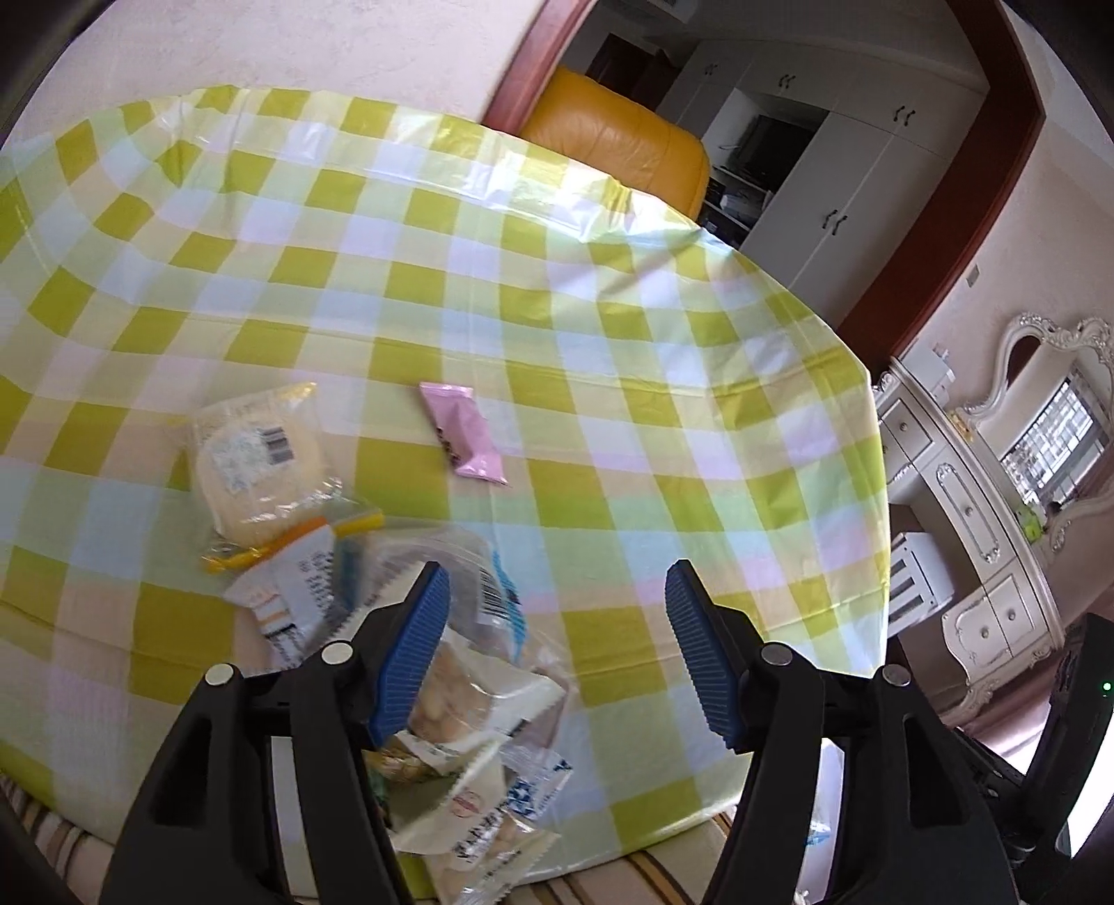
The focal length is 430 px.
<question>Suppose the pale round cake packet located at column 255, row 462 were placed in the pink packet located at column 462, row 432's spot. Would it appear larger in the camera image than it does now?</question>
<answer>no</answer>
<question>If the frame were rotated by two half-turns, where would the pink packet located at column 462, row 432 sit relative to the pale round cake packet located at column 255, row 462, right or left?</question>
<answer>right</answer>
<question>If the pale round cake packet located at column 255, row 462 and the pink packet located at column 462, row 432 swapped places, would the pale round cake packet located at column 255, row 462 end up closer to the camera than it is now?</question>
<answer>no</answer>
<question>What sign is the pale round cake packet located at column 255, row 462's horizontal offset from centre if leftward counts as positive, negative or positive?</question>
<answer>positive</answer>
